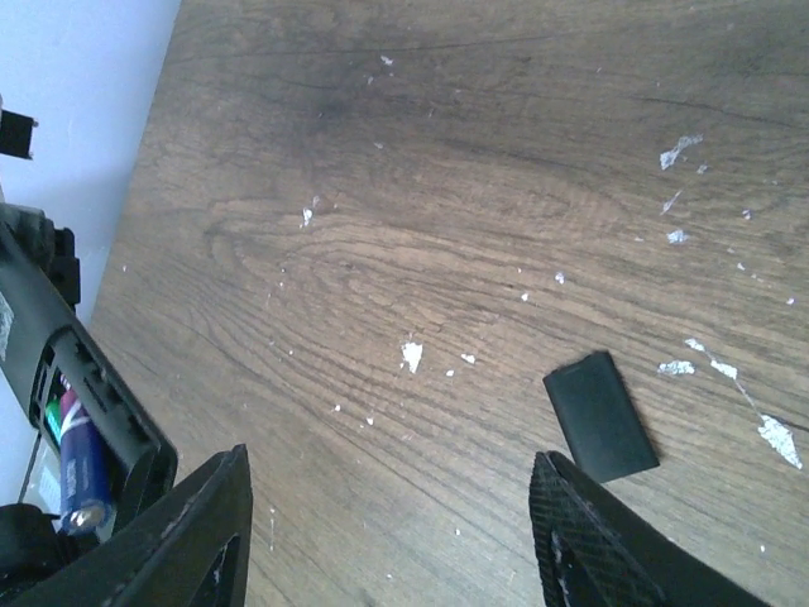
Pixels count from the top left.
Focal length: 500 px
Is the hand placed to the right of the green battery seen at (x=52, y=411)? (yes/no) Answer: yes
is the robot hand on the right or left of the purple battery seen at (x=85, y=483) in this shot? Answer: right
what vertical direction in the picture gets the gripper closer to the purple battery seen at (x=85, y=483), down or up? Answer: down
